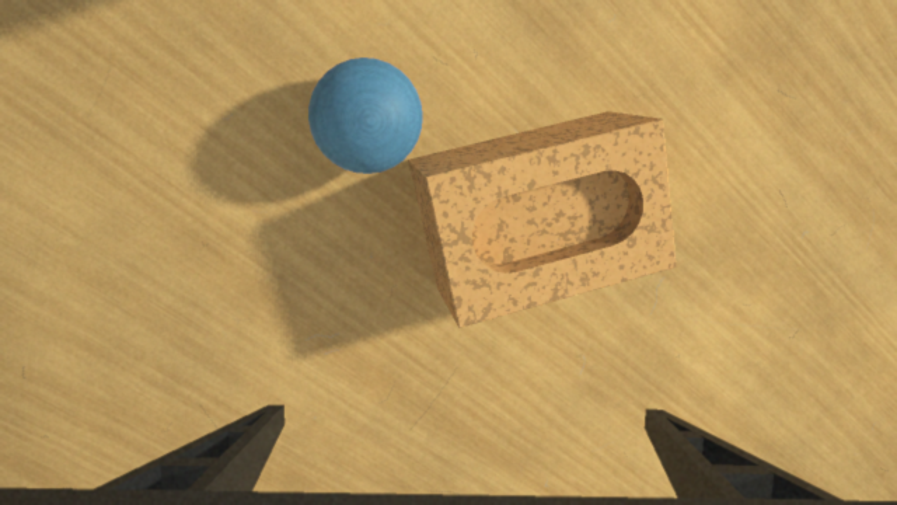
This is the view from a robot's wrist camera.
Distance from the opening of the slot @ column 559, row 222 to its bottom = 0.5 in
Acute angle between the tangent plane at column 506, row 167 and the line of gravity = 89°
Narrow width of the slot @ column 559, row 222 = 1.2 in
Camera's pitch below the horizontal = 70°
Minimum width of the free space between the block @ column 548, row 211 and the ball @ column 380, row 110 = 0.2 in
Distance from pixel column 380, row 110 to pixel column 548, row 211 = 3.1 in
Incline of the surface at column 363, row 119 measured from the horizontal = 7°
